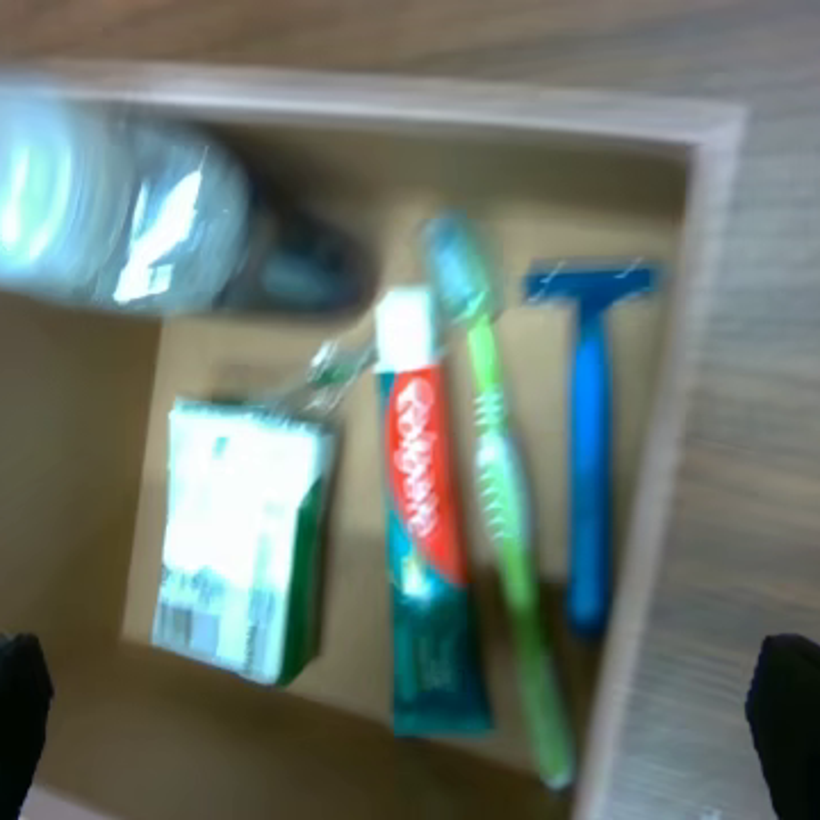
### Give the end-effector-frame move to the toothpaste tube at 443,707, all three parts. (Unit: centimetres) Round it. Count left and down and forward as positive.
(-2, 12, 11)

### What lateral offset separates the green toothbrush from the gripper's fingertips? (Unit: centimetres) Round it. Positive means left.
-2

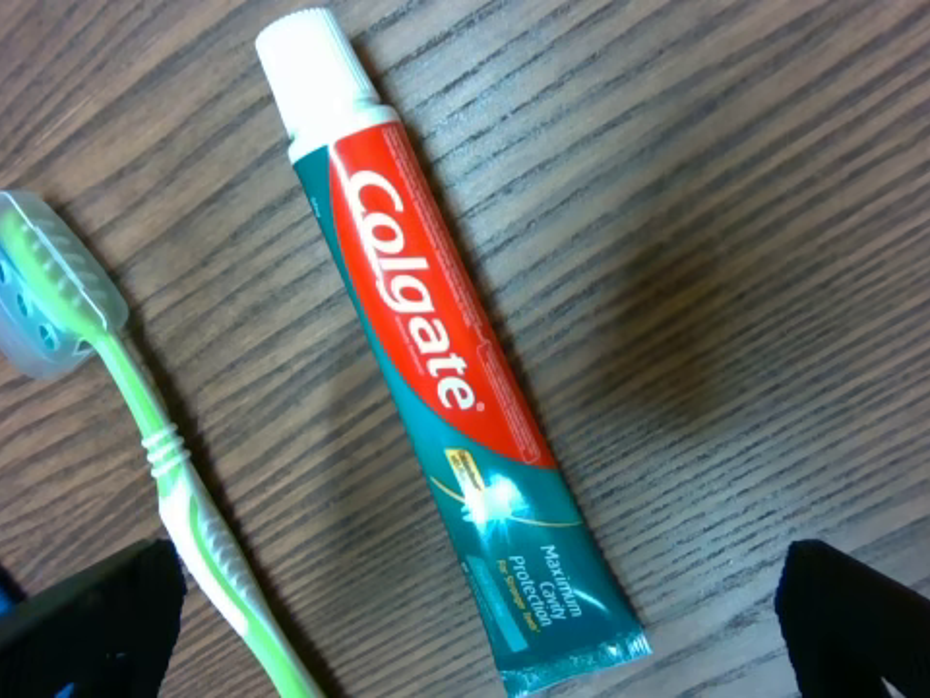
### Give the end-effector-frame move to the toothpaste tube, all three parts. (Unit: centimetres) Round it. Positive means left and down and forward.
(-2, 4, 3)

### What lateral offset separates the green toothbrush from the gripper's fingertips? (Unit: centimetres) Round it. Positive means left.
9

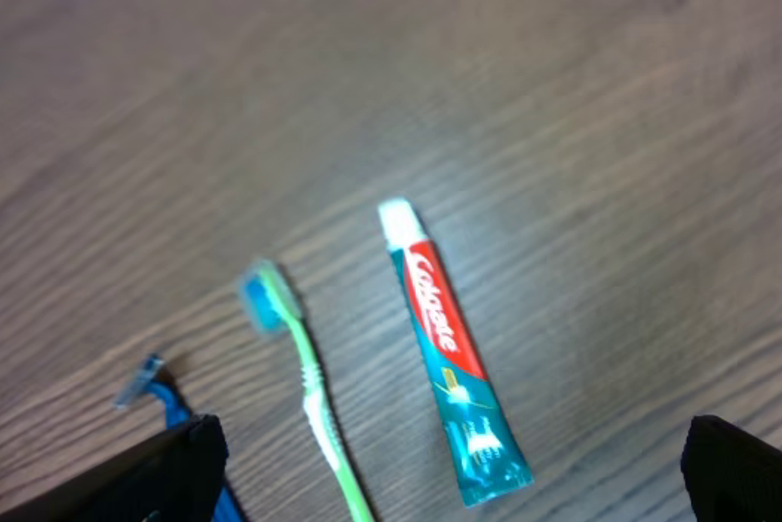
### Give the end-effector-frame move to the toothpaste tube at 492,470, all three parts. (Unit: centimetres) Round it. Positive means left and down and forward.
(-2, 11, 9)

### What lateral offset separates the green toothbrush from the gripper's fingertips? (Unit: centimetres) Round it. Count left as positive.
9

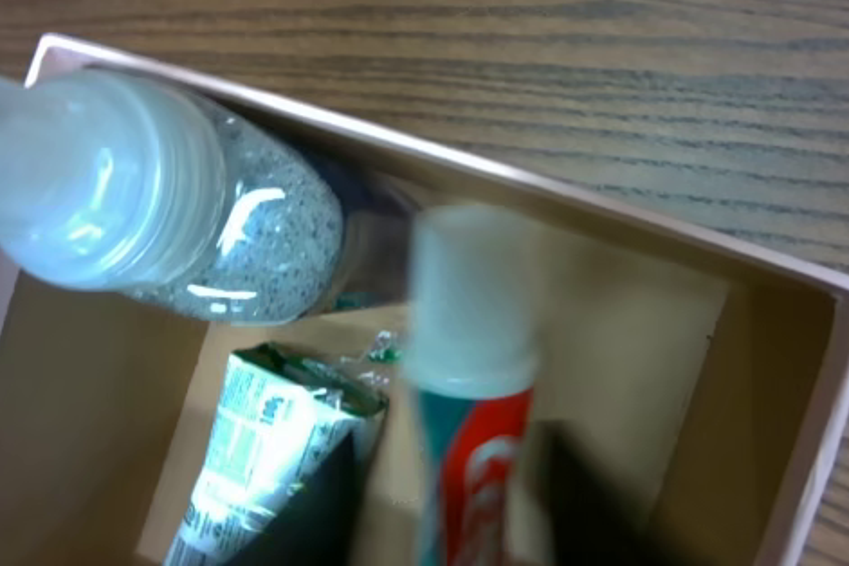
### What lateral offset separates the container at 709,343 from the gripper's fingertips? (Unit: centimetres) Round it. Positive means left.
-9

